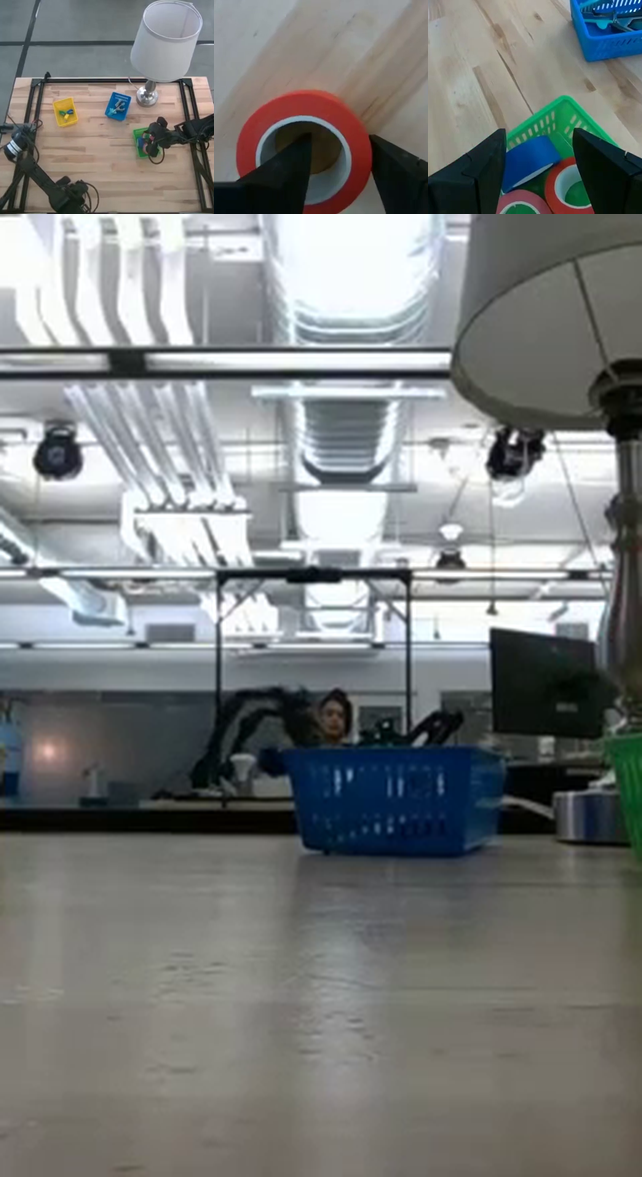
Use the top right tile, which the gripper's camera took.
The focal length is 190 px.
What's the distance from my viewpoint to the green tray @ (559, 113)? Answer in millimetres. A rough figure will do. 192 mm
What's the distance from my viewpoint to the blue roll @ (530, 155)? Answer in millimetres. A rough figure will do. 158 mm
What's the distance from my viewpoint to the spot at pixel (472, 90)? Answer in millimetres. A rough figure will do. 254 mm
What's the distance from my viewpoint to the spot at pixel (547, 107)? Answer in millimetres. A rough figure will do. 178 mm
